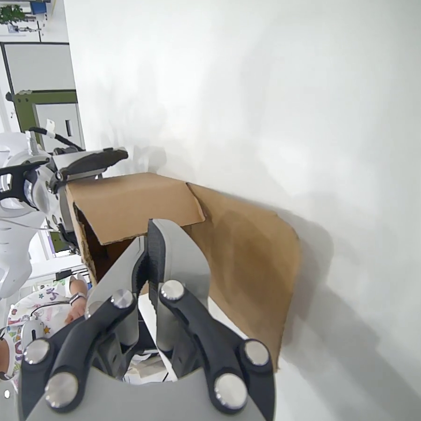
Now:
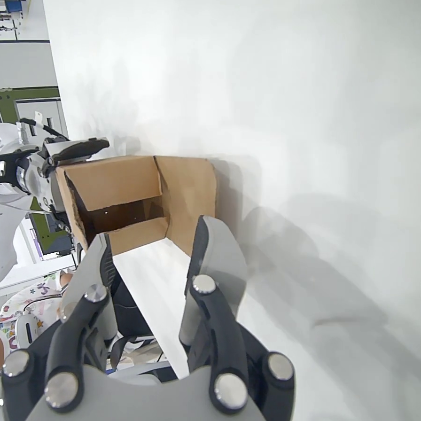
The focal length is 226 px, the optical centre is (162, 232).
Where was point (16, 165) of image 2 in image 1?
[23, 178]
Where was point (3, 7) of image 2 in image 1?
[28, 9]
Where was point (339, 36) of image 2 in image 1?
out of view
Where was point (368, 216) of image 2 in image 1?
out of view
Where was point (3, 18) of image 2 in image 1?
[28, 19]
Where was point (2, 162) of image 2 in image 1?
[8, 175]
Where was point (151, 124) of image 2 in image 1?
[180, 141]
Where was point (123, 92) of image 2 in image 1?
[148, 101]
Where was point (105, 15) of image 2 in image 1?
[130, 11]
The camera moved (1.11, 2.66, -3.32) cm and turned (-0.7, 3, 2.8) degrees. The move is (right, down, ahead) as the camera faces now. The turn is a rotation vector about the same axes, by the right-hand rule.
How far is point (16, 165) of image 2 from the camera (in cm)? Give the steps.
In image 1: (23, 178)
Lens distortion: small
Corrected for the turn = (23, 178) rotated by (0.7, -3, -2.8) degrees = (3, 181)
Shift in y = 181 - 165 = 16 px
Pixels from centre = 181 - 232 = -51 px
Depth = (focal length * move down - pixels from centre * move ahead) / shift = (226 * 2.66 - (-51) * (-3.32)) / 16 = (601.16 - 169.32) / 16 = 431.84 / 16 = 27.0 cm
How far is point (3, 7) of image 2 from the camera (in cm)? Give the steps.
In image 1: (28, 9)
Lens distortion: too large to triangulate
Depth by eye ≈ 285.9 cm
